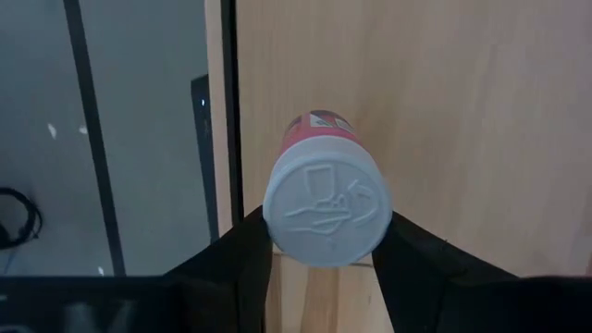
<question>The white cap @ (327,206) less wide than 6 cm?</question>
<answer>yes</answer>
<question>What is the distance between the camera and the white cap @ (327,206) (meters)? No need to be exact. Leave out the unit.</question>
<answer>0.08</answer>
